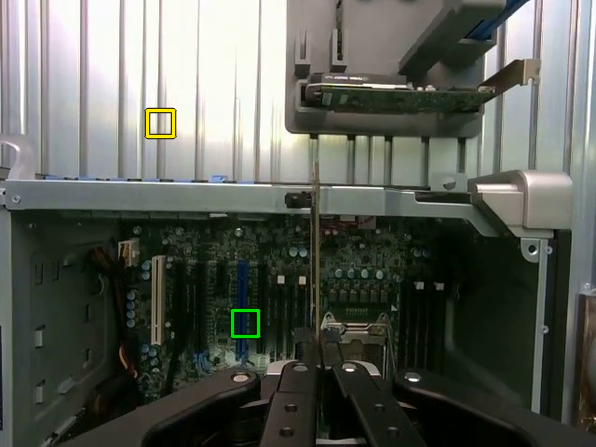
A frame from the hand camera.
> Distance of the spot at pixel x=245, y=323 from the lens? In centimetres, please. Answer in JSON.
{"answer_cm": 36.9}
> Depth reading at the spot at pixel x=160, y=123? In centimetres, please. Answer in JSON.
{"answer_cm": 37.5}
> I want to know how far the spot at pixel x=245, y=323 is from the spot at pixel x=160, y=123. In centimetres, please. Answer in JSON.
{"answer_cm": 22.2}
